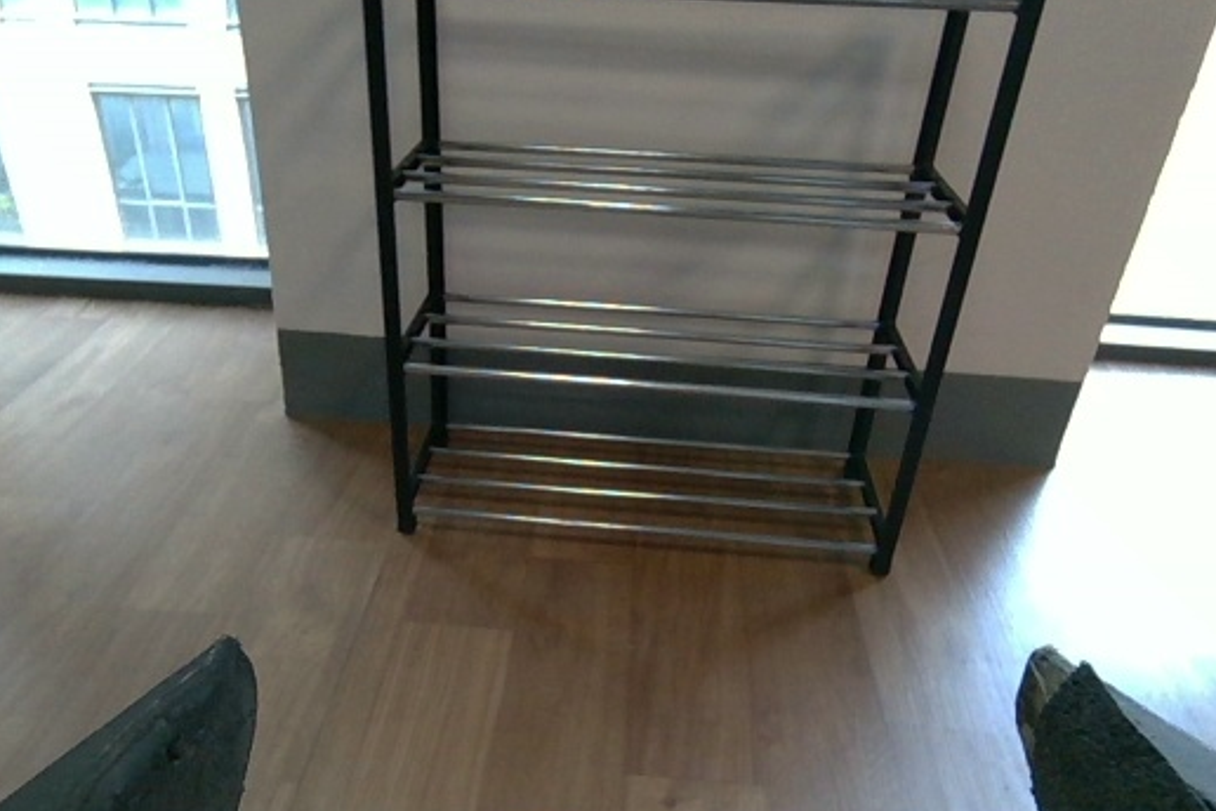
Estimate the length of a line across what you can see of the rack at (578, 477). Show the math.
True size ≈ 48.8 cm
Edge pixels: (378, 234), (981, 234)
Apparent size = 981 - 378 = 603 px
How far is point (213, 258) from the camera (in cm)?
158.4
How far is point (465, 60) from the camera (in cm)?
95.0
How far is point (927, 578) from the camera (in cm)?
91.1
